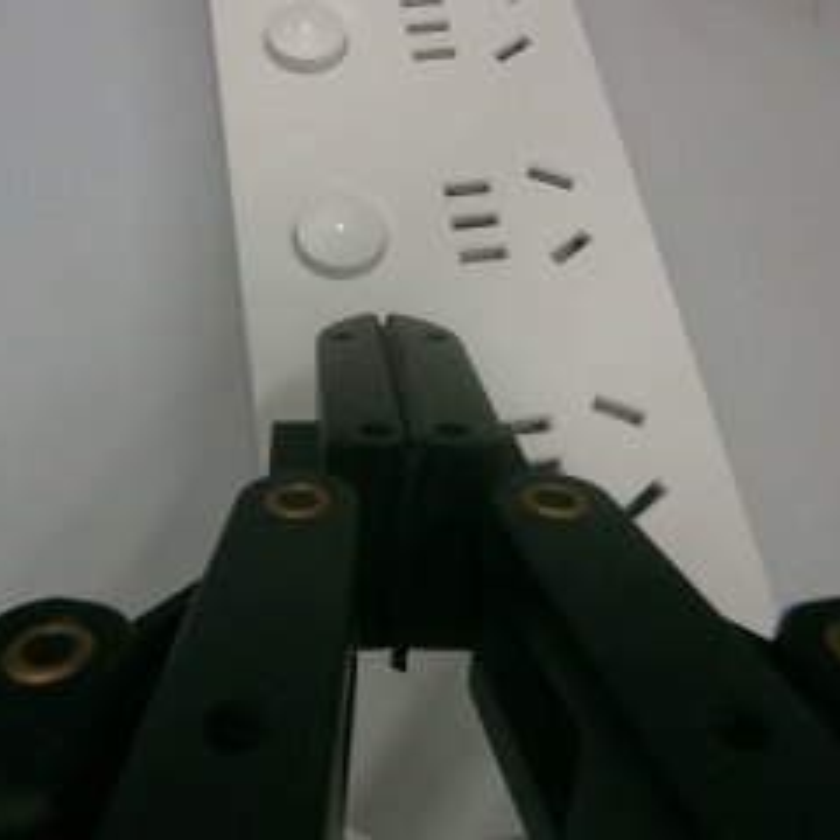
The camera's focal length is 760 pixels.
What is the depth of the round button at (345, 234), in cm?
11.7
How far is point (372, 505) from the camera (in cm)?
8.3
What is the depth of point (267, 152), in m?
0.13
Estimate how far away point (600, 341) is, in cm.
11.5
